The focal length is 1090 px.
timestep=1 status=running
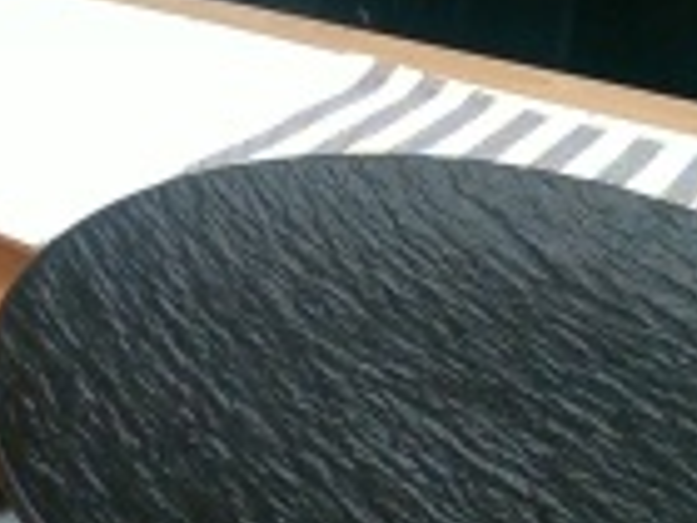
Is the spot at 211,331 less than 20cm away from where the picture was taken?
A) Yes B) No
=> B)
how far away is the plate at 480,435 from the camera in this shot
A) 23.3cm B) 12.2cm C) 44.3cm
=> A)
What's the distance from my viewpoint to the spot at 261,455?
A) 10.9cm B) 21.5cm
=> B)
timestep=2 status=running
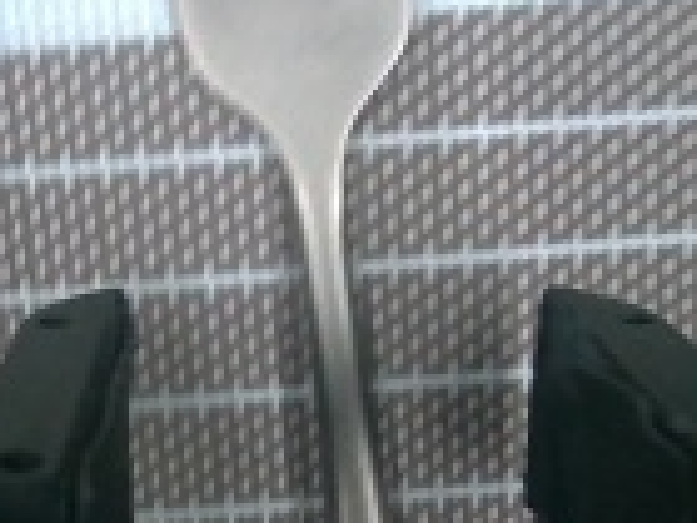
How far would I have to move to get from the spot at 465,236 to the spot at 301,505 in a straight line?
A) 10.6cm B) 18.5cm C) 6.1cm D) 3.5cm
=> D)
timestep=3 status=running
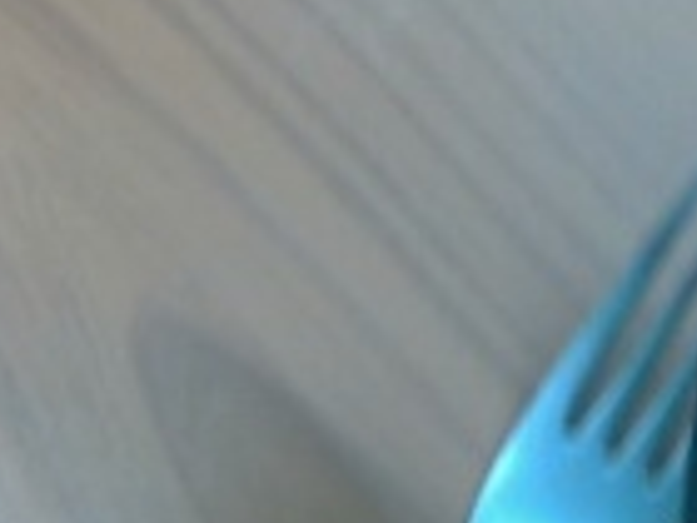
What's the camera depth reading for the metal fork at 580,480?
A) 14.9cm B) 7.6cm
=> A)
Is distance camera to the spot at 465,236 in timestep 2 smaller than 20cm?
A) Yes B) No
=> A)
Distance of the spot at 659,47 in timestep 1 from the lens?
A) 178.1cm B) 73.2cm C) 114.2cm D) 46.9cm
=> A)
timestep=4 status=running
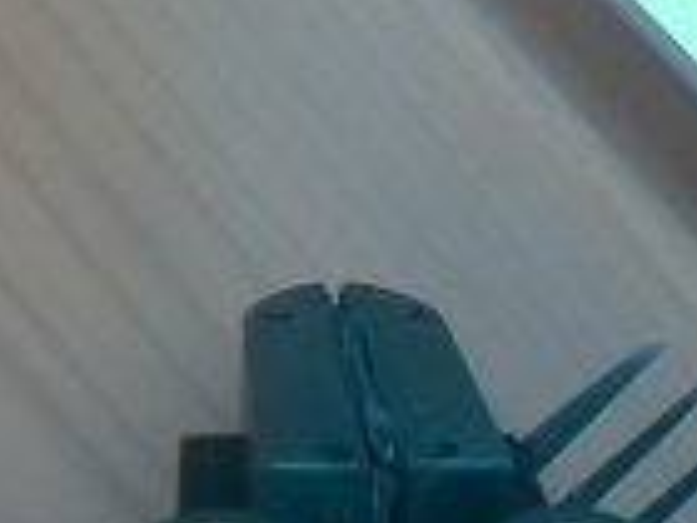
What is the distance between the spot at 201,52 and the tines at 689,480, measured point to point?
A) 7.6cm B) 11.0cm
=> A)
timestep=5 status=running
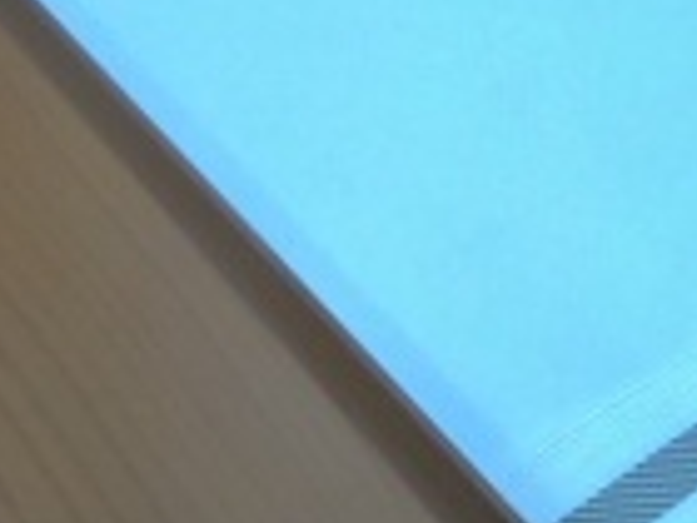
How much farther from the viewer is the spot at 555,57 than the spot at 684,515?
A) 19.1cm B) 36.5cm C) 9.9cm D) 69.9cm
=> C)
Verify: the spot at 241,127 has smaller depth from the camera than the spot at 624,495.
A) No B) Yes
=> A)
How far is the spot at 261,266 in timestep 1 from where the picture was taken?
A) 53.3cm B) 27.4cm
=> B)
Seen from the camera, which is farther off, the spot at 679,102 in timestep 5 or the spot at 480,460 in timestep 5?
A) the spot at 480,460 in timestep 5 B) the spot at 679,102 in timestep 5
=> B)
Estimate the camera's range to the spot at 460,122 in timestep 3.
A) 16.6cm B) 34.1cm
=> A)
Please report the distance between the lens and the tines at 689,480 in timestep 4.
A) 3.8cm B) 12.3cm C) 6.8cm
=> B)
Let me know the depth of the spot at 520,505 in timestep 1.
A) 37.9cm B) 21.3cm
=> B)
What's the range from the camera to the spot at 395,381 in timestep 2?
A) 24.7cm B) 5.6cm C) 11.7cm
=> C)
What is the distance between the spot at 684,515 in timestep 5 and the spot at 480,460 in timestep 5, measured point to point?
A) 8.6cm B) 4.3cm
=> B)
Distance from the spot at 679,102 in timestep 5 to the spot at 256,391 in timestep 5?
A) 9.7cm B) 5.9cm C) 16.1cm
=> C)
